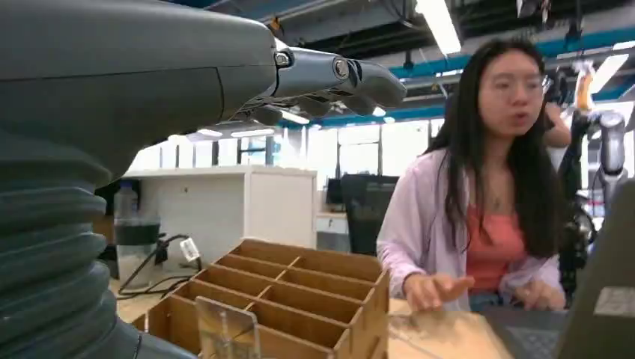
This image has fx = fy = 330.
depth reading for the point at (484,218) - 65.1 centimetres
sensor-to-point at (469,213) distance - 65.2 centimetres
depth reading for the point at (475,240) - 65.0 centimetres
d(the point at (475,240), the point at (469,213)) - 5.6 centimetres
